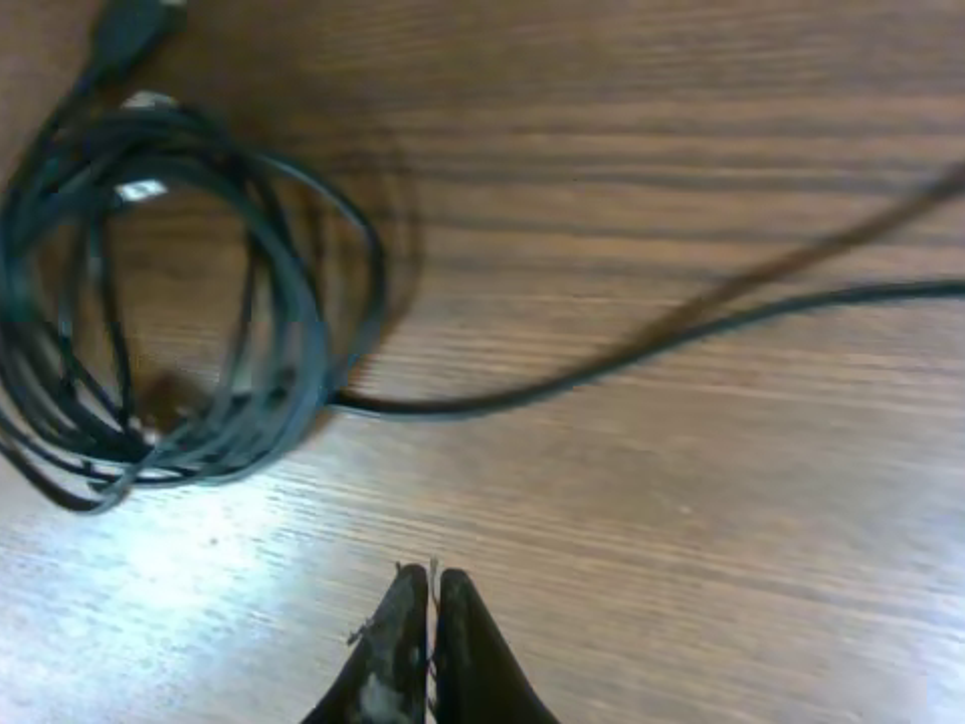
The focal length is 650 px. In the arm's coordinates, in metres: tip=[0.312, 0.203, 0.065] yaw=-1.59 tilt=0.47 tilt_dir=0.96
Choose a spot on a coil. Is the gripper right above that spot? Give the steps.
Coil: at (55, 373)
Going straight down, the gripper lands at: (557, 454)
Offset right in the image ~ -0.167 m
Offset up in the image ~ 0.009 m
Image right, in the arm's axes = (cos(yaw), sin(yaw)) = (cos(-1.59), sin(-1.59)) = (-0.019, -1.000)
Image up, in the arm's axes = (-sin(yaw), cos(yaw)) = (1.000, -0.019)
Move = offset right * image right + offset up * image up = -0.167 * (-0.019, -1.000) + 0.009 * (1.000, -0.019) = (0.012, 0.167) m
New position = tip + move = (0.312, 0.203) + (0.012, 0.167) = (0.324, 0.370) m
Length of the move = sqrt(0.012**2 + 0.167**2) = 0.167 m
Lined up (within 0.02 m)? 0.167 >= 0.02, so no
